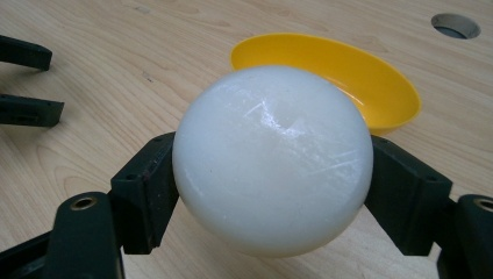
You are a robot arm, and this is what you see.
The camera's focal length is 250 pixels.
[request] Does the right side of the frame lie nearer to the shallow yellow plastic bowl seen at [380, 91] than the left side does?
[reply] Yes
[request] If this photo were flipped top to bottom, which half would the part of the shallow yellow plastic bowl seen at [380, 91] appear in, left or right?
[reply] Right
